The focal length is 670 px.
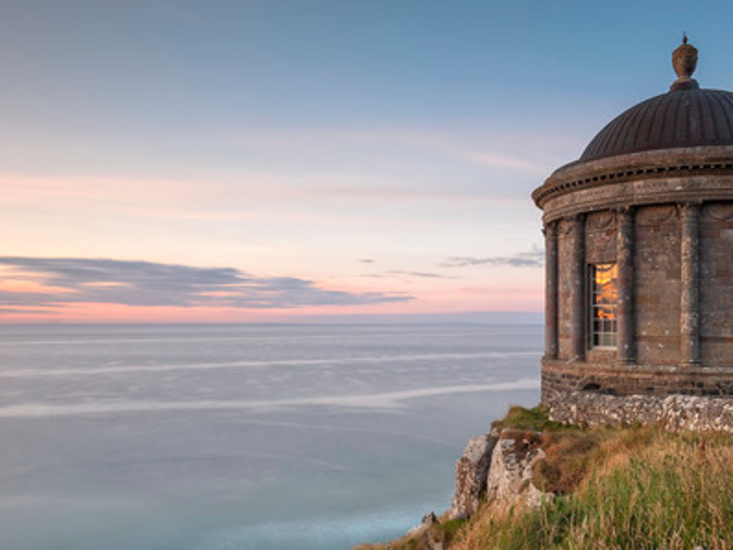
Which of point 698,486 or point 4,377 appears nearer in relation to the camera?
point 698,486

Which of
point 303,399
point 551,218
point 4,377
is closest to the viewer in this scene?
point 551,218

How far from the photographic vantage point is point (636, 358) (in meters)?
18.3

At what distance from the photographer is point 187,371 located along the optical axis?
79.9 m

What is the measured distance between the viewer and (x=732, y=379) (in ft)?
55.6

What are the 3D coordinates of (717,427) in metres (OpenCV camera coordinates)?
(6.55, 2.84, 11.75)

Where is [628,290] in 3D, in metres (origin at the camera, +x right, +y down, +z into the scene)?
(7.50, 0.46, 18.42)

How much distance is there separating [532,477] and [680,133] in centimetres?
1174

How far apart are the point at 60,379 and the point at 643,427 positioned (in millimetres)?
68273

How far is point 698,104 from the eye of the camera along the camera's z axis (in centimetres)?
1929

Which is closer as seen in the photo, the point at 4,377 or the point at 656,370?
the point at 656,370

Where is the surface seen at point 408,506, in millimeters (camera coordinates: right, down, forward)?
(1554, 8163, 23125)

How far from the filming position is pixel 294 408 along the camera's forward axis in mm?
47246

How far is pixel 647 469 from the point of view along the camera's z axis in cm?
815

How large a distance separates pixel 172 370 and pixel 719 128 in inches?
2893

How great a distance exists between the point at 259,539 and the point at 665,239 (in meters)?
14.7

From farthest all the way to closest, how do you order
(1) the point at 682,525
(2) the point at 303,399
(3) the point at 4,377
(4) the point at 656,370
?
(3) the point at 4,377
(2) the point at 303,399
(4) the point at 656,370
(1) the point at 682,525

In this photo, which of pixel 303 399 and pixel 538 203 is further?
pixel 303 399

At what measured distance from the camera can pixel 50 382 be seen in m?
66.6

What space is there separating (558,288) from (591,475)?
11.4 meters

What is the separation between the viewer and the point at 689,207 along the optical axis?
17.5 m

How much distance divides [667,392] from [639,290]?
296 cm

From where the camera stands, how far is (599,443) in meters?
12.5
